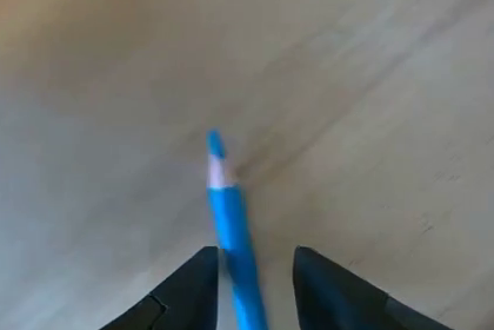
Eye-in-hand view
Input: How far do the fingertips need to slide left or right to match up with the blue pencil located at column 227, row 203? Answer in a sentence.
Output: To be in line with the blue pencil located at column 227, row 203, the fingertips should slide 1.0 cm to the left.
